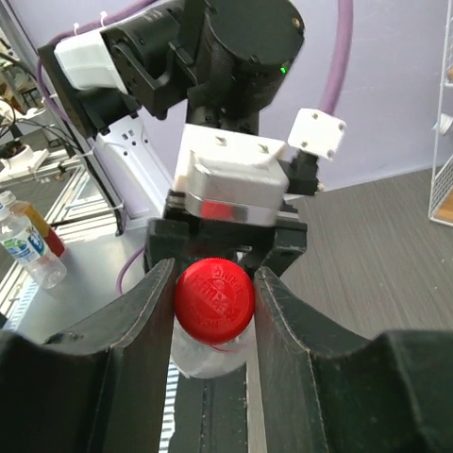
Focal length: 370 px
Operator: If you rotated this photo by 180 degrees, would the bottle at <15, 231> be the higher of the two, compared with the red cap at <214, 302>?
Robot: no
Operator: Two claims: the red cap at <214, 302> is to the left of the bottle at <15, 231>, or the red cap at <214, 302> is to the right of the bottle at <15, 231>, from the camera's view. Which direction appears in the false claim: right or left?
Robot: left
Operator: If the wrist camera were aimed at the bottle at <15, 231>, which way should it pan to aim at the red cap at <214, 302>, left or right?
Robot: right
Operator: At a constant speed, which of the red cap at <214, 302> or the bottle at <15, 231> would the camera reach later if heading straight for it?
Robot: the bottle
Operator: Which would use up less space in a suitcase: the bottle at <15, 231> or the red cap at <214, 302>?
Robot: the red cap
Operator: Adding atmospheric haze in post, where far objects fade toward gray, which of the red cap at <214, 302> or the bottle at <15, 231> would keep more of its original color?
Robot: the red cap
